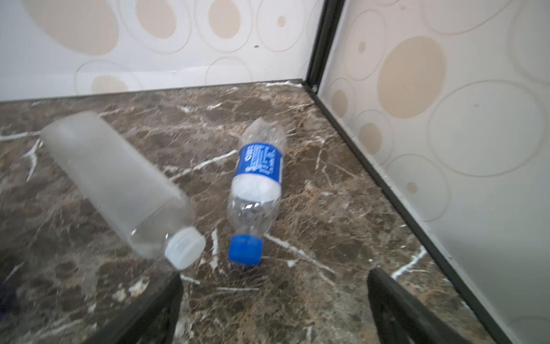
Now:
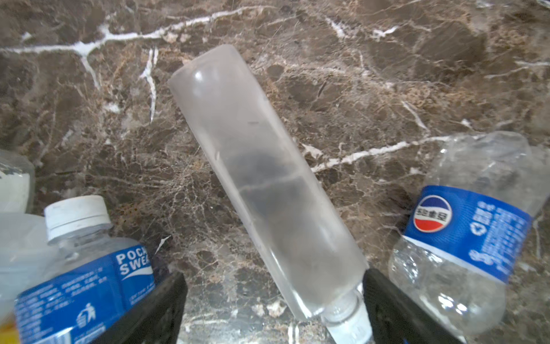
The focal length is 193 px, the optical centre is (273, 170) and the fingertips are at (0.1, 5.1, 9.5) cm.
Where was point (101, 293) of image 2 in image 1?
out of view
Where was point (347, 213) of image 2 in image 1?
[200, 197]
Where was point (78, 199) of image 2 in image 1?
out of view
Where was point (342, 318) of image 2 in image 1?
[169, 237]
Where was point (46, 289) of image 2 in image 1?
out of view
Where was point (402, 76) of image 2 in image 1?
[228, 121]
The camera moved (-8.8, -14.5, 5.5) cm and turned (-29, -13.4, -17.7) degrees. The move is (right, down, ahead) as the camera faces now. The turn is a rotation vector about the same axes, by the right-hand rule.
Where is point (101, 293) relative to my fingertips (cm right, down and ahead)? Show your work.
Match in image 1: out of view, so can't triangulate
Depth ≈ 11.1 cm
Right of the camera ≈ -10.0 cm
Down from the camera ≈ 6.6 cm
From the fingertips = (right, down, depth) − fingertips = (-10.0, 6.6, 11.1) − (0.1, 5.1, 9.5) = (-10.1, 1.5, 1.6) cm
Between the fingers? no
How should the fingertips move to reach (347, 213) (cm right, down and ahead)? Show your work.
Match in image 1: (200, 197)
Lens distortion: small
Without the rotation = (200, 197) rotated by (29, 13.4, 17.7) degrees = (255, 80)
Disparity in y = 80 − 213 = -133 px
Pixels from centre = 80 − 170 = -90 px
Depth = (focal length × move down − pixels from centre × move ahead) ÷ disparity = (193 × (-14.5) − (-90) × 5.5) ÷ (-133) = (-2798.5 − (-495)) ÷ (-133) = -2303.5 ÷ (-133) = 17.3 cm
Right of the camera ≈ 6.7 cm
Down from the camera ≈ 3.6 cm
From the fingertips = (right, down, depth) − fingertips = (6.7, 3.6, 17.3) − (0.1, 5.1, 9.5) = (6.6, -1.5, 7.8) cm
Between the fingers? no
